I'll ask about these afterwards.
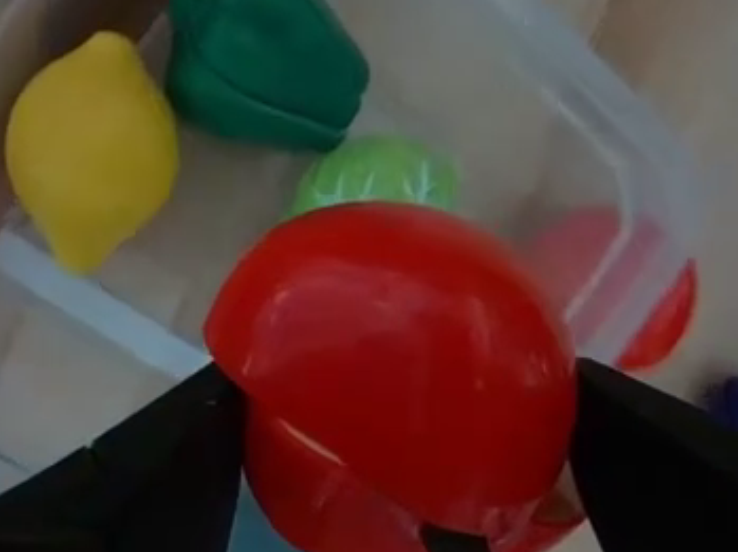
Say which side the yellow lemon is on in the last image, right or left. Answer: left
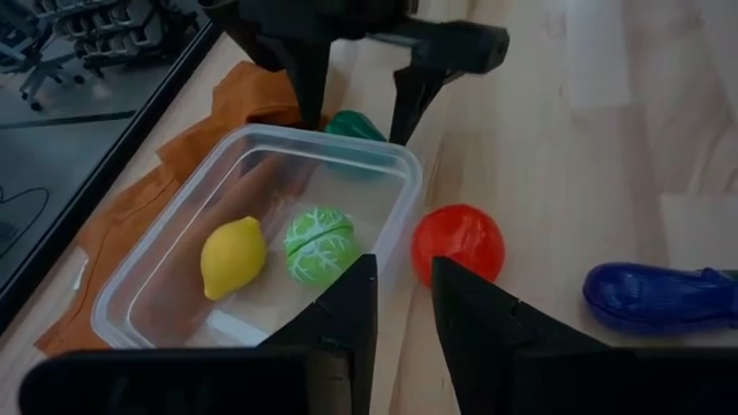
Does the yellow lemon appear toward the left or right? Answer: left
